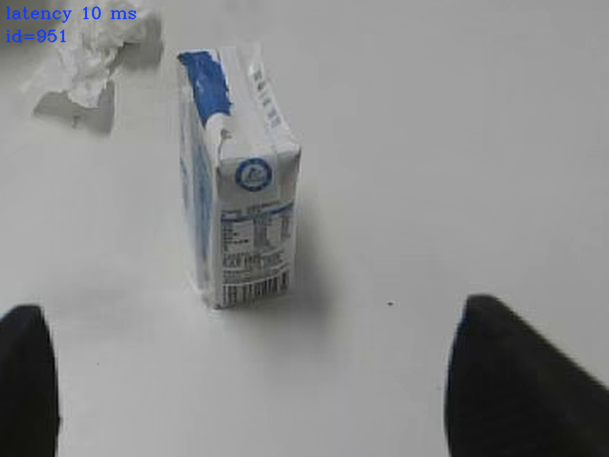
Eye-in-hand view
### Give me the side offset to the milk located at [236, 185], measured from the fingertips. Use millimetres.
Looks like 5 mm left.

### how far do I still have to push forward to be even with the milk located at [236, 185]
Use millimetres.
It's 191 mm.

